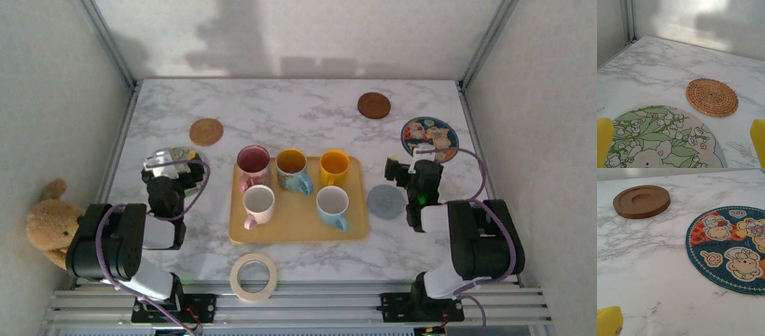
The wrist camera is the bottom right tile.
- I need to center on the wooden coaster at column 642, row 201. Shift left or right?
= left
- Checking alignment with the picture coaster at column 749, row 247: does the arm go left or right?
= right
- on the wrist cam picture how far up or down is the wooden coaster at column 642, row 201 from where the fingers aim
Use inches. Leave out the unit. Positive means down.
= -2.1
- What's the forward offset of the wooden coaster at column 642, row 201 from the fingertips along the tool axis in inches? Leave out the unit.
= 9.5
